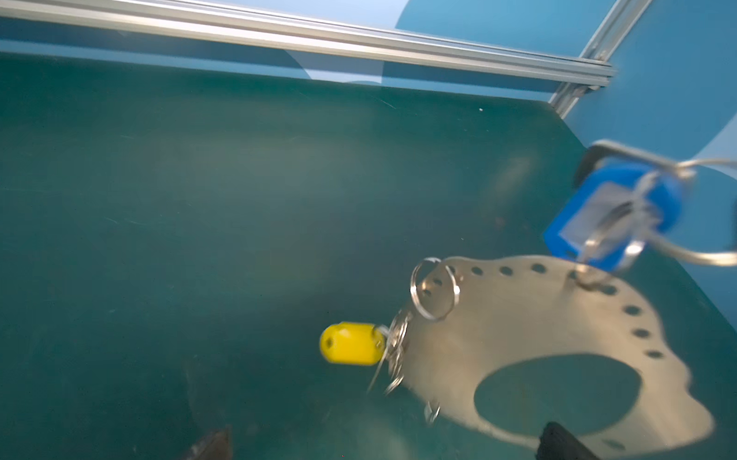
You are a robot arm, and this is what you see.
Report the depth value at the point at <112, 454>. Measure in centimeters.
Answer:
Looks like 20.5 cm.
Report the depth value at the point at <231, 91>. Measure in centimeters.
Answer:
Looks like 45.8 cm.
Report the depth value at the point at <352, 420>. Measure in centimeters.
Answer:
Looks like 24.5 cm.
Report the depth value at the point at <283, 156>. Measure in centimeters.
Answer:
Looks like 40.5 cm.
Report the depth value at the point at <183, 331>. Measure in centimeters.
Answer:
Looks like 26.1 cm.
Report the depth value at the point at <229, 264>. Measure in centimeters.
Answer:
Looks like 30.6 cm.
